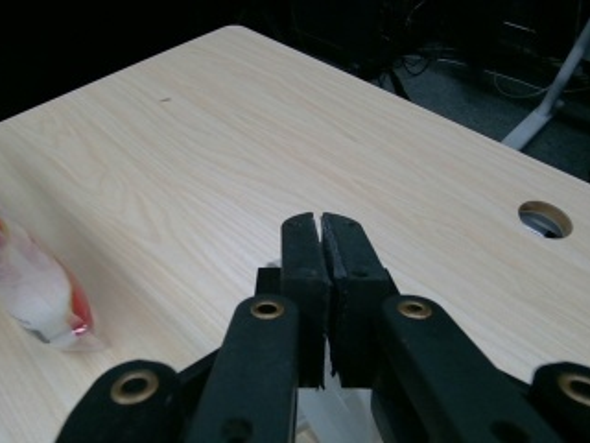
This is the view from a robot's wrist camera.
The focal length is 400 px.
Checking the point at x=519, y=61 against the point at x=58, y=227, the farther from the camera turns out to be the point at x=519, y=61.
Comparing the point at x=456, y=61 with the point at x=107, y=178, the nearer to the camera is the point at x=107, y=178.
Straight-line distance, the point at x=271, y=198 to the point at x=190, y=344: 6.5 inches.
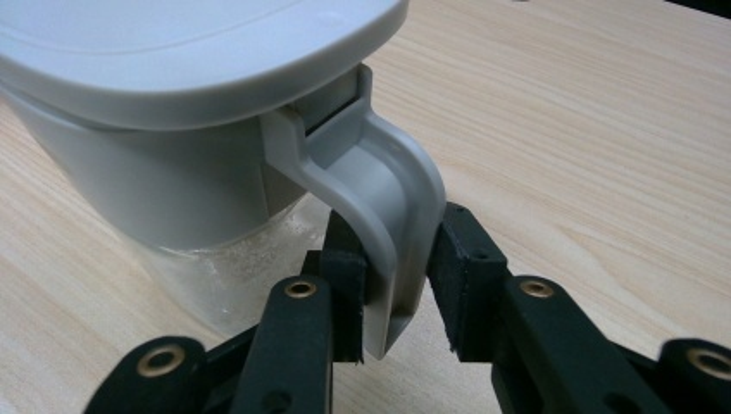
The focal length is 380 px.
Checking the point at x=219, y=221 against the point at x=81, y=368, the farther from the camera turns out to be the point at x=81, y=368.
Comparing the point at x=393, y=99 with the point at x=726, y=278, the nearer to the camera is the point at x=726, y=278.
Straight-line distance, the point at x=492, y=163 to the point at x=219, y=221: 6.3 inches.
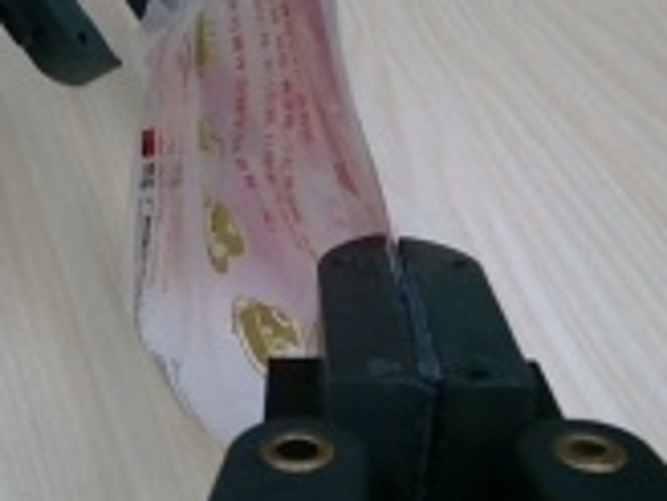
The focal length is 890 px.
Checking the point at x=486, y=128 against the point at x=87, y=299, the farther from the camera turns out to be the point at x=486, y=128.
Comparing the point at x=343, y=287 with the point at x=392, y=185, the nearer to the camera is the point at x=343, y=287.
Straight-line distance, the point at x=412, y=384 to the point at x=343, y=287: 0.8 inches.
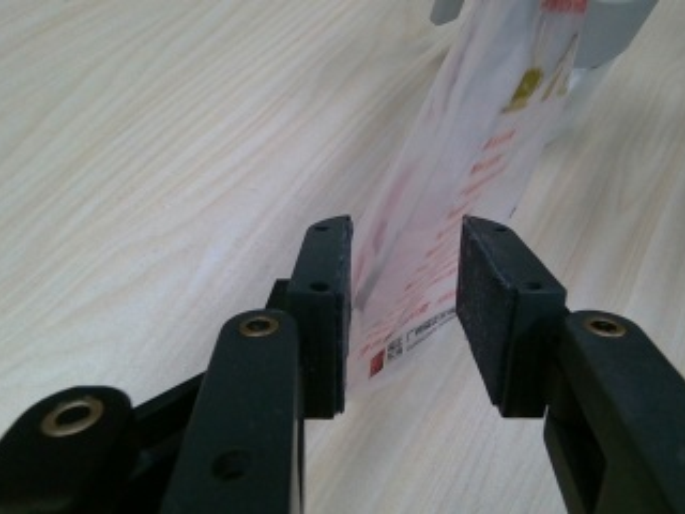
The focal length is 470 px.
Checking the point at x=185, y=26 against the point at x=129, y=348, the farther from the camera turns out to be the point at x=185, y=26.
Comparing the point at x=114, y=238 with the point at x=683, y=465, the nearer to the camera is the point at x=683, y=465.
Straight-line distance, the point at x=108, y=247 to the point at x=683, y=465: 9.2 inches.
